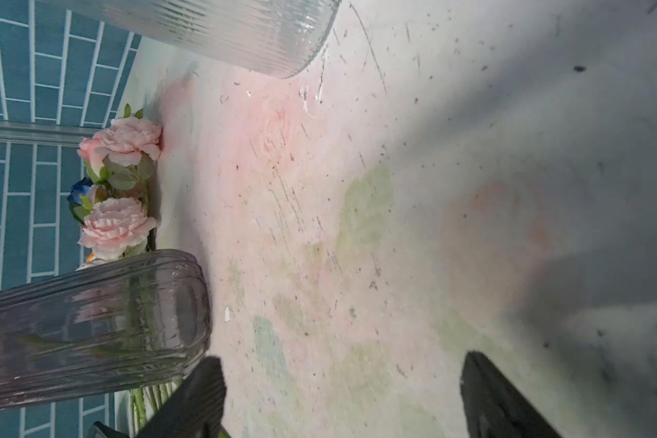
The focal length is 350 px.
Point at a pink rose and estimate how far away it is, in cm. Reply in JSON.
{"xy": [118, 226], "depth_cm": 38.9}
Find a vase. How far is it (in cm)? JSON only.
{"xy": [104, 329], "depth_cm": 26.3}
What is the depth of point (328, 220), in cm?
17.7
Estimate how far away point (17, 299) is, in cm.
24.8
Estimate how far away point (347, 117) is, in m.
0.168
